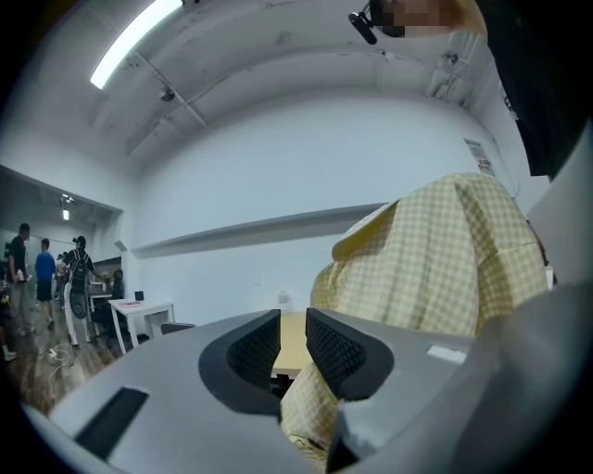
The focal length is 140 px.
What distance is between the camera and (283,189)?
106.2 cm

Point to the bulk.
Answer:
[435,260]

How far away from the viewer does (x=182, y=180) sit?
1.35m

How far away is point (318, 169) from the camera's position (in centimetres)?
102.8

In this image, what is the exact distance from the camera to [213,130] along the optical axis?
137.9cm

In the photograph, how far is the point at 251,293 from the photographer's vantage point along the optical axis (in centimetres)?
114.2

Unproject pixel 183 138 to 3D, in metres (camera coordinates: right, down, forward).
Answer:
(-1.711, -1.522, 1.519)

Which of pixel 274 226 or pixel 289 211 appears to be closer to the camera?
pixel 289 211

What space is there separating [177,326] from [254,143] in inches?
63.55

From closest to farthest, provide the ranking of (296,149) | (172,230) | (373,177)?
(373,177) < (296,149) < (172,230)

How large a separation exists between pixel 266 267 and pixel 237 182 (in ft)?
2.60

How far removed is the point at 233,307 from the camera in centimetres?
115.9

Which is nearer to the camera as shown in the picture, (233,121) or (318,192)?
(318,192)

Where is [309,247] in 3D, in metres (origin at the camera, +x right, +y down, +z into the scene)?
(0.106, 0.076, 1.092)

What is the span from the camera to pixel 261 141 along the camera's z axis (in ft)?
3.88

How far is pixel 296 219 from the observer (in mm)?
1115

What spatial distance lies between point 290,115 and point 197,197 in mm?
1281

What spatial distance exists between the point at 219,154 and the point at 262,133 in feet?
1.72
